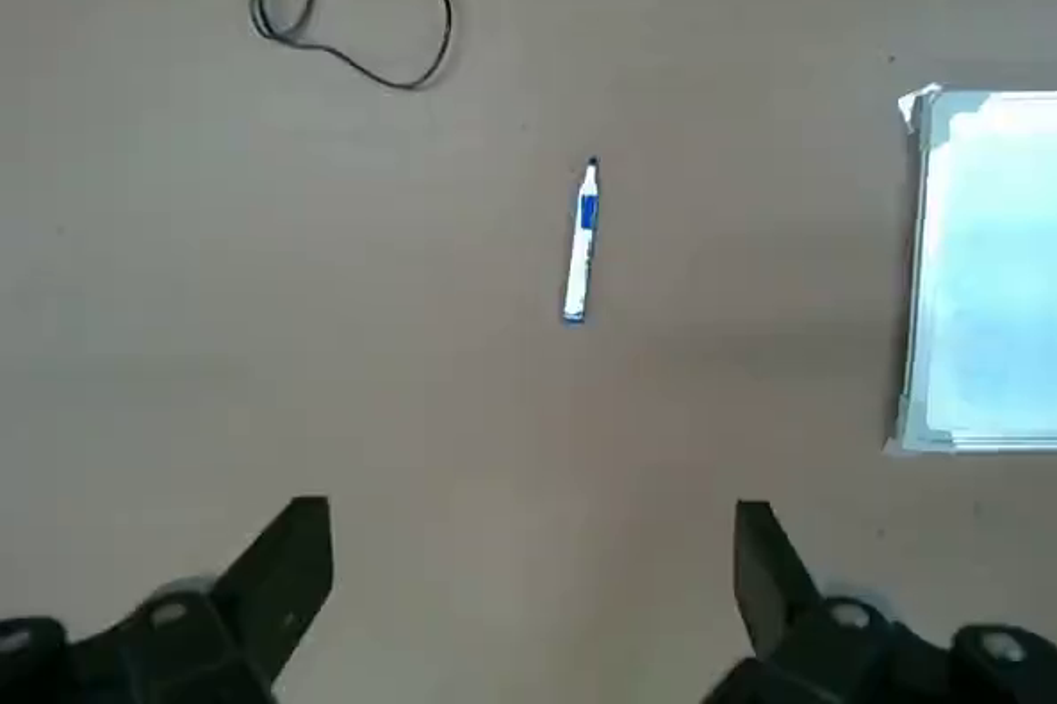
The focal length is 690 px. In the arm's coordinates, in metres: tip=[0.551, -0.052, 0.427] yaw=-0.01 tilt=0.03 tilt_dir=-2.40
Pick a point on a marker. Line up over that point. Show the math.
Marker: pixel (580, 243)
Going straight down, the gripper lands at: (583, 271)
Gap right in the image ≈ -0.003 m
Gap up in the image ≈ 0.024 m
Image right, in the arm's axes = (cos(yaw), sin(yaw)) = (cos(-0.01), sin(-0.01)) = (1.000, -0.010)
Image up, in the arm's axes = (-sin(yaw), cos(yaw)) = (0.010, 1.000)
Move = gap right × image right + gap up × image up = -0.003 × (1.000, -0.010) + 0.024 × (0.010, 1.000) = (-0.003, 0.024) m
New position = tip + move = (0.551, -0.052) + (-0.003, 0.024) = (0.548, -0.028) m
Distance to move = √((-0.003)² + 0.024²) = 0.024 m
Already lined up (within 0.02 m)? 0.024 ≥ 0.02, so no
